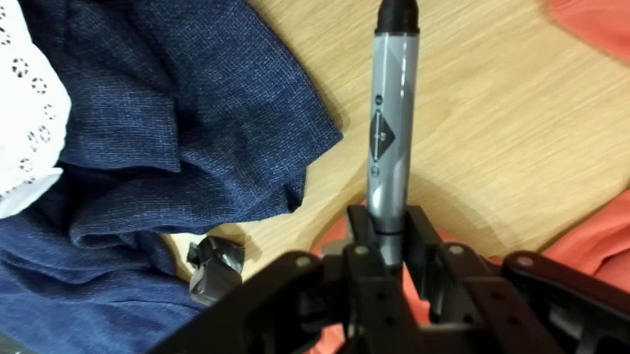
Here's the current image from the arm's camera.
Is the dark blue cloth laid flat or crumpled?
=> The dark blue cloth is crumpled, with several folds.
In the actual world, the marker at pixel (393, 113) is how far from point (330, 156)?
=> About 24.3 centimeters
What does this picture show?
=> A black robotic gripper holds a grey and black marker over a light wooden surface, with dark blue cloth, orange-red fabric, a white patterned item and a small dark shiny object around it.
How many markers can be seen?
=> There is one marker.
